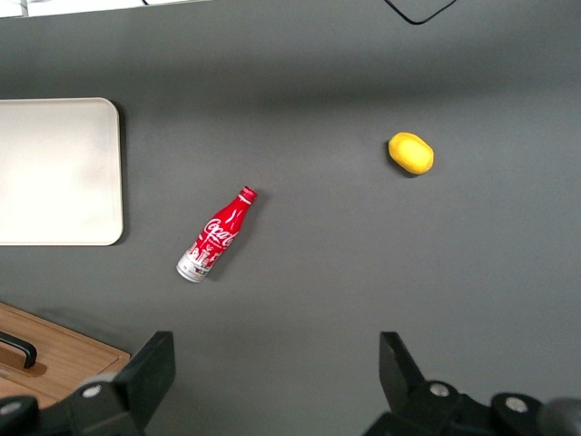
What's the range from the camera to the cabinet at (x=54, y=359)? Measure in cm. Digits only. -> 57.9
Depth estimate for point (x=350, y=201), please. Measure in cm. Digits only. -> 62.3
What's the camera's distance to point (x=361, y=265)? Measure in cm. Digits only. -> 63.0
